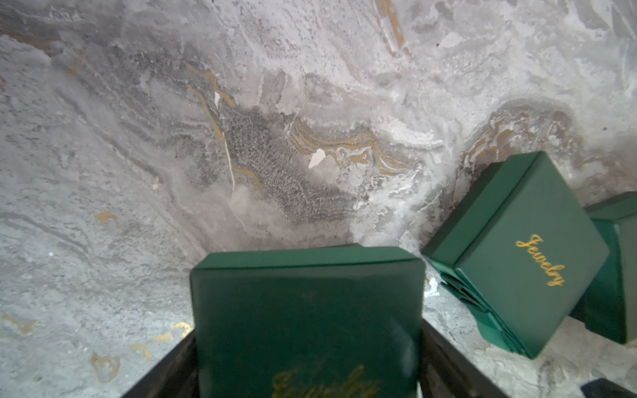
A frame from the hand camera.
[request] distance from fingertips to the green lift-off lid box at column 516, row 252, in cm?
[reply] 12.0
